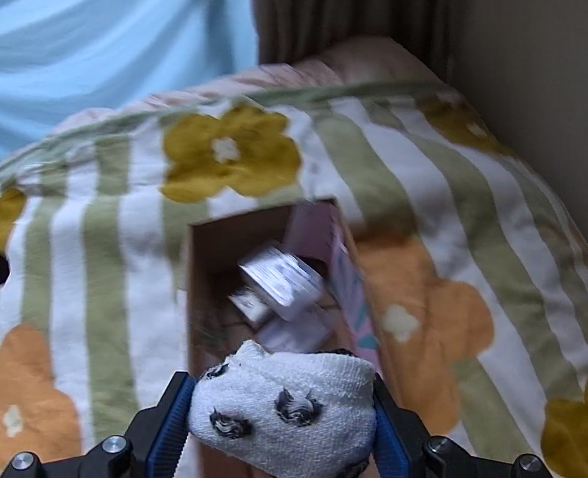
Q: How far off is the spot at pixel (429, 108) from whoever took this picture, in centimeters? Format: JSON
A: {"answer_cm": 67.2}
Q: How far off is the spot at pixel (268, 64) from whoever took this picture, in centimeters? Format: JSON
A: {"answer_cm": 81.0}
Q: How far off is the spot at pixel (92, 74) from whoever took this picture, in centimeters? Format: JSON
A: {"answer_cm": 79.3}
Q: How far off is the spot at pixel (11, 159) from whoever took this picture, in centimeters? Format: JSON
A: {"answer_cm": 58.7}
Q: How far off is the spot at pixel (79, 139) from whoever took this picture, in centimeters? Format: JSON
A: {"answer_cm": 58.4}
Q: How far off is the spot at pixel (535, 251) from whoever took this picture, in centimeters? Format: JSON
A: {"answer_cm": 40.9}
